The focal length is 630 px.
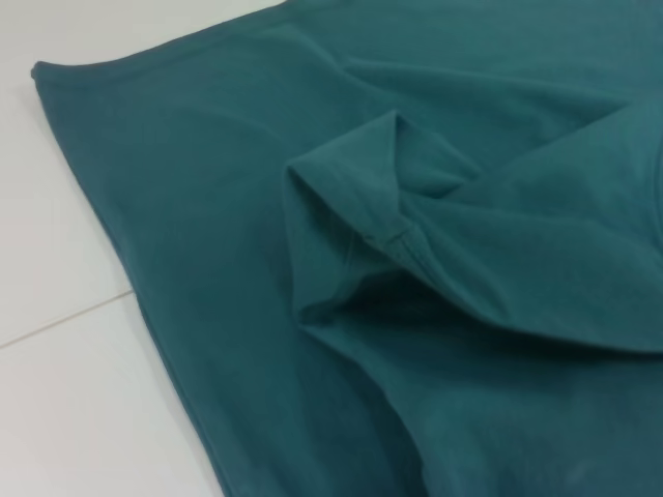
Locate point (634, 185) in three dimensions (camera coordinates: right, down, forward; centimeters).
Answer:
(14.7, -3.2, 30.2)

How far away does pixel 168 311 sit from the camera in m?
0.28

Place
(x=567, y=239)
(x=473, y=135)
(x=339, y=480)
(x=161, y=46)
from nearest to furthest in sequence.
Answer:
(x=339, y=480) < (x=567, y=239) < (x=473, y=135) < (x=161, y=46)

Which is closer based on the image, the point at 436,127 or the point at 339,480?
the point at 339,480

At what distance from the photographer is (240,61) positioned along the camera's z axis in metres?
0.41

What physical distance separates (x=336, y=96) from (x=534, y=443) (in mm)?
234

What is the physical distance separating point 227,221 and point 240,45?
171mm

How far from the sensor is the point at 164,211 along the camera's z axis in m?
0.32

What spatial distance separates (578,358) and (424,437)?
70mm

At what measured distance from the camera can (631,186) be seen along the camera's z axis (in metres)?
0.30

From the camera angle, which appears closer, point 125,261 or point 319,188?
point 319,188

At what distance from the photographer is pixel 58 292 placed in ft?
0.97

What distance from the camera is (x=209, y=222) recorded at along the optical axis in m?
0.32

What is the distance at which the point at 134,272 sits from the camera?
0.979 feet

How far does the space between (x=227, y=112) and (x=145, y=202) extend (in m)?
0.08

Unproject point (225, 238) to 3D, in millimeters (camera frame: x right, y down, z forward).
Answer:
(-48, -7, 307)

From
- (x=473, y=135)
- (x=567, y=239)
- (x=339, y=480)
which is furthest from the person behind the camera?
(x=473, y=135)

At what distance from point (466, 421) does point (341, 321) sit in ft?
0.22

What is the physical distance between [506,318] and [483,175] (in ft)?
0.30

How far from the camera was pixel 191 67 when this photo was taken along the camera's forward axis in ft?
1.37

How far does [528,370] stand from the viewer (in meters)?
0.24

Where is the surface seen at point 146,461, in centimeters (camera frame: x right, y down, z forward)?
(-6.6, 7.7, 23.5)

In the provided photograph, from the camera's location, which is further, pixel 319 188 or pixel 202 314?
pixel 202 314
